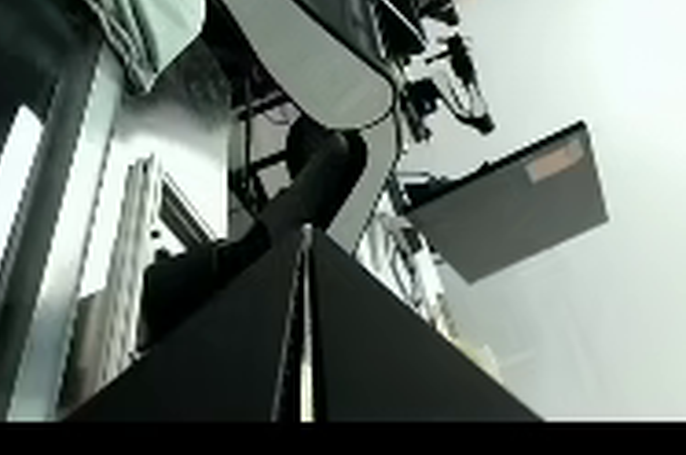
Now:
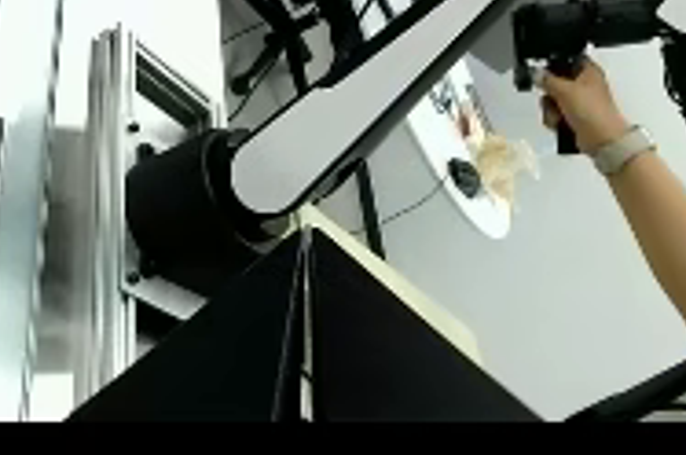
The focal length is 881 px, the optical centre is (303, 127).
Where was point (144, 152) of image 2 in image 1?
[162, 255]
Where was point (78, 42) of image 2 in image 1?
[119, 162]
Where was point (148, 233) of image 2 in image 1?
[158, 317]
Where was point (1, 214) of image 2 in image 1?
[48, 274]
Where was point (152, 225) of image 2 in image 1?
[162, 310]
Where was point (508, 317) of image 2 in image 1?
out of view
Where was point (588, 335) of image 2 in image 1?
out of view
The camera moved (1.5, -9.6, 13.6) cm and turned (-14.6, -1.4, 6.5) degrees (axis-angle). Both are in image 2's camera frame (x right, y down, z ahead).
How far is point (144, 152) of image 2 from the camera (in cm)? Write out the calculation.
In image 1: (162, 255)
Lens distortion: small
Without the rotation = (162, 255) rotated by (14.6, 1.4, -6.5) degrees = (187, 43)
Parallax in y = 43 - 152 = -109 px
Pixels from centre = 43 - 127 = -84 px
Depth = (focal length · move down - pixels from centre · move ahead) / parallax = (881 · (-9.6) - (-84) · 13.6) / (-109) = (-8457.6 - (-1142.4)) / (-109) = -7315.2 / (-109) = 67.1 cm
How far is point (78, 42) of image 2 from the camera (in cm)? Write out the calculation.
In image 1: (119, 162)
Lens distortion: small
Without the rotation = (119, 162) rotated by (14.6, 1.4, -6.5) degrees = (130, -45)
Parallax in y = -45 - 42 = -87 px
Pixels from centre = -45 - 127 = -172 px
Depth = (focal length · move down - pixels from centre · move ahead) / parallax = (881 · (-9.6) - (-172) · 13.6) / (-87) = (-8457.6 - (-2339.2)) / (-87) = -6118.4 / (-87) = 70.3 cm
